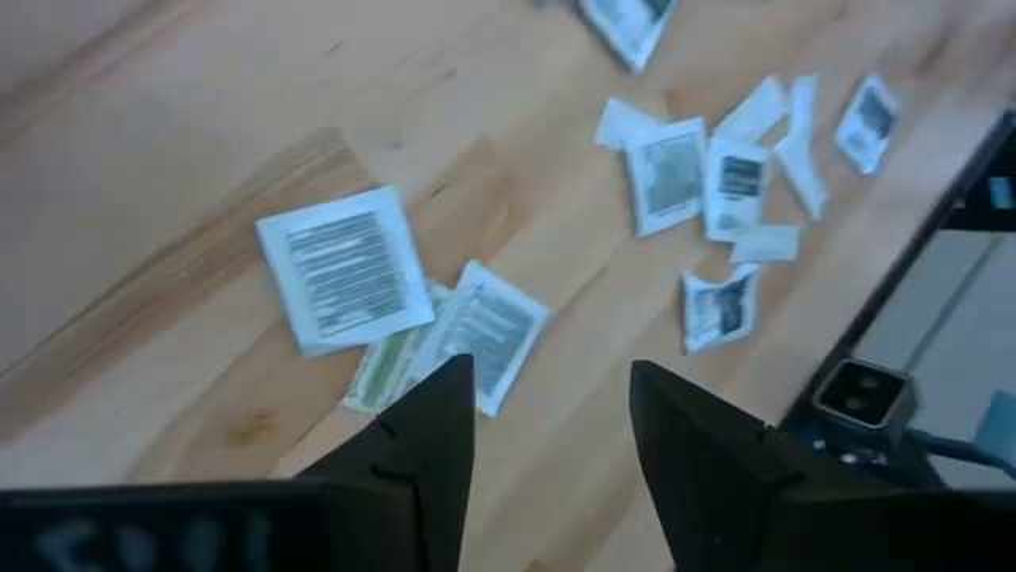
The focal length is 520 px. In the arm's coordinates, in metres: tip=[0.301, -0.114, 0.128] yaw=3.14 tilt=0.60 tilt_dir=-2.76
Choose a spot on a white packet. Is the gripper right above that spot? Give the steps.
White packet: at (664, 151)
Spot straight below the gripper: (384, 305)
Gap right in the picture ≈ 0.146 m
Gap up in the picture ≈ 0.068 m
Picture right, in the arm's axes = (cos(yaw), sin(yaw)) = (cos(3.14), sin(3.14)) = (-1.000, 0.002)
Picture up, in the arm's axes = (-sin(yaw), cos(yaw)) = (-0.002, -1.000)
Move = gap right × picture right + gap up × picture up = 0.146 × (-1.000, 0.002) + 0.068 × (-0.002, -1.000) = (-0.146, -0.068) m
Goal = tip + move = (0.301, -0.114) + (-0.146, -0.068) = (0.155, -0.182) m
Length of the move = √((-0.146)² + (-0.068)²) = 0.161 m
Lined up (within 0.02 m)? 0.161 ≥ 0.02, so no
